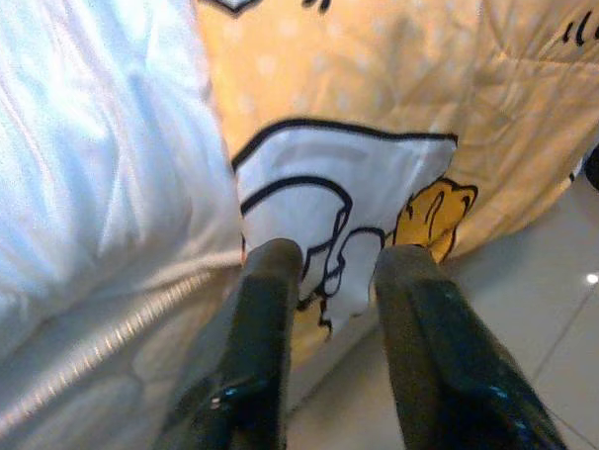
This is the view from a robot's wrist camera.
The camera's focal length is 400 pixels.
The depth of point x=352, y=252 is 28.4 cm.
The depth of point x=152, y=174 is 20.4 cm.
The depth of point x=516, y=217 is 47.8 cm.
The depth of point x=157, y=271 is 21.3 cm.
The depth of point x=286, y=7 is 22.9 cm.
